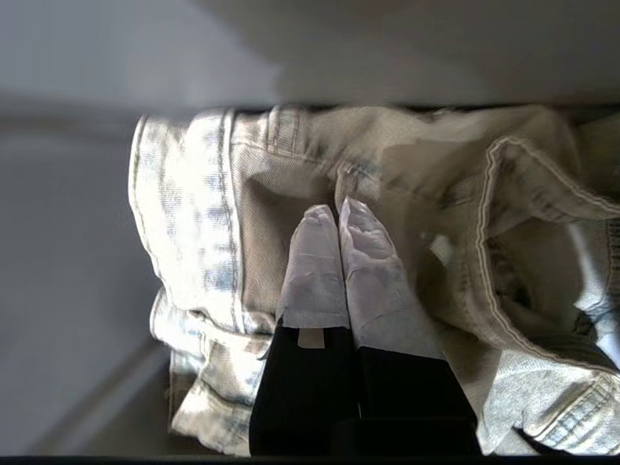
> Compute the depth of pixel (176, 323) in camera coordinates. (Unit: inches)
Approximately 10.5 inches.
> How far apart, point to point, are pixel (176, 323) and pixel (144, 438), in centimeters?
Around 9.8 centimeters, point to point.
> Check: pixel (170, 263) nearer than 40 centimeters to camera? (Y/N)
Y
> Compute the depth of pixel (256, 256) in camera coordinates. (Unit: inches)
Around 6.5 inches.
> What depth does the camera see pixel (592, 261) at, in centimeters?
Somewhere near 21.6 centimeters.
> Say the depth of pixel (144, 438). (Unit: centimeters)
About 29.3 centimeters.
